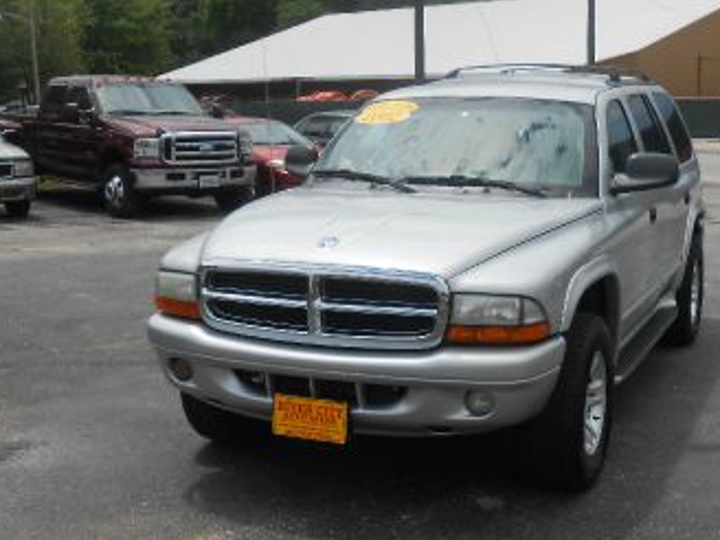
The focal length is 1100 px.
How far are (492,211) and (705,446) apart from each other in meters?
1.73

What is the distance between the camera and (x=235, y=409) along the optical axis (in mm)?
4798

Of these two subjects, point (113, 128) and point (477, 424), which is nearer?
point (477, 424)

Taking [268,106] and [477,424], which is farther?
[268,106]

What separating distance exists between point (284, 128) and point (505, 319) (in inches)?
632

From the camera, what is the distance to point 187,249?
5269mm

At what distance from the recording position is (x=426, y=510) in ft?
15.5

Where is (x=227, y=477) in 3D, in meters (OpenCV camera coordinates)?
(-0.62, 0.97, 5.21)

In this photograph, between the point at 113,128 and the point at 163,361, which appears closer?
the point at 163,361

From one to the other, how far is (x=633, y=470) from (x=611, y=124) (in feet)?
6.44

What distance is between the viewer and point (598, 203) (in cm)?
543

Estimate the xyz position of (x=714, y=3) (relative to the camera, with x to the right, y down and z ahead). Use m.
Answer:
(17.28, -13.01, 52.88)

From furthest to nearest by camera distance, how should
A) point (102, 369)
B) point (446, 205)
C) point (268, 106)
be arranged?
1. point (268, 106)
2. point (102, 369)
3. point (446, 205)

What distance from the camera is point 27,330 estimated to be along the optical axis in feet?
28.5

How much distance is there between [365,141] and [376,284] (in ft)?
6.32

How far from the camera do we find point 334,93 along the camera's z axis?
5314cm

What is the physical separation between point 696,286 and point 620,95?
82.9 inches

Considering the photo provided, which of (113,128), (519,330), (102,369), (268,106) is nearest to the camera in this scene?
(519,330)

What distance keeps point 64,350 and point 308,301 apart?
394cm

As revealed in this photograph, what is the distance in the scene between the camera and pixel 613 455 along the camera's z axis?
5.44 metres

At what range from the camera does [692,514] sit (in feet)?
15.3

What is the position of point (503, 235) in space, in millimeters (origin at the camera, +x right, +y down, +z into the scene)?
(621, -147, 4722)

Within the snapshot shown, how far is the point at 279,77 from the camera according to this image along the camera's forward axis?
191 feet
